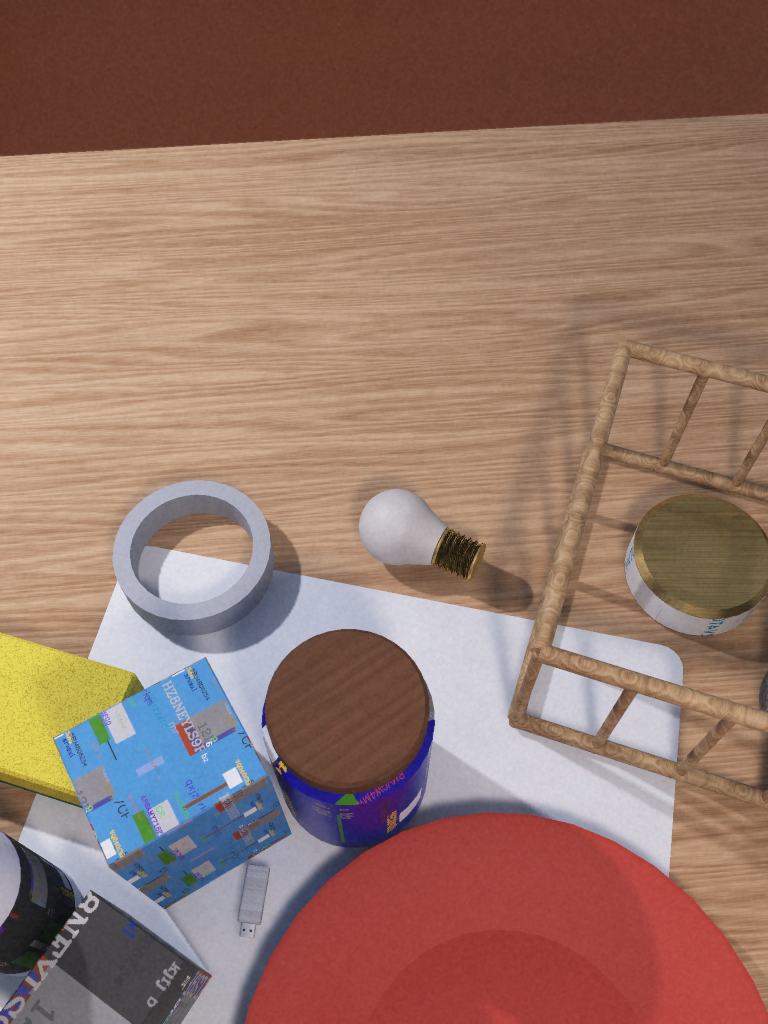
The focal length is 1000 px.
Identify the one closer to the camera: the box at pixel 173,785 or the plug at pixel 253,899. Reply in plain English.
Measured from the camera, the closer of the box at pixel 173,785 and the plug at pixel 253,899 is the box.

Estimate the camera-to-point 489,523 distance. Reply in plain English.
From where the picture was taken, point 489,523 is about 25.7 inches away.

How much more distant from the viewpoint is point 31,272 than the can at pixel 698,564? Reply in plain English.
Point 31,272 is more remote from the camera than the can at pixel 698,564 by 6.4 inches.

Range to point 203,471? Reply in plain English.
Point 203,471 has a depth from the camera of 26.5 inches.

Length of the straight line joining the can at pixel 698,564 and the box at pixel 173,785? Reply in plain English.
A straight line from the can at pixel 698,564 to the box at pixel 173,785 would be 13.2 inches long.

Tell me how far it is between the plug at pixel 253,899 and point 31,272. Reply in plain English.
Straight-line distance, the plug at pixel 253,899 to point 31,272: 19.4 inches.

